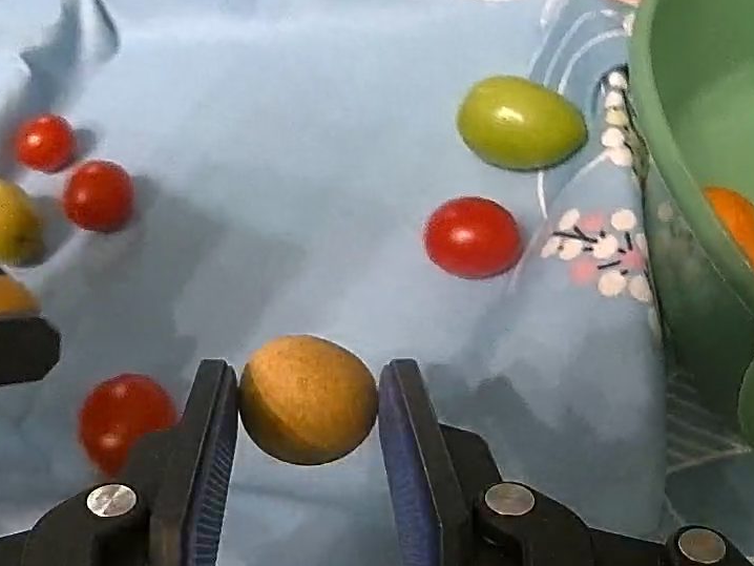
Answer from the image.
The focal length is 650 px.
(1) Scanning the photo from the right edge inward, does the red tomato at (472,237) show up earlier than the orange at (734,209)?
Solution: no
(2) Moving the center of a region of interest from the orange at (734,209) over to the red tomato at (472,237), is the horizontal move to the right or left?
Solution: left
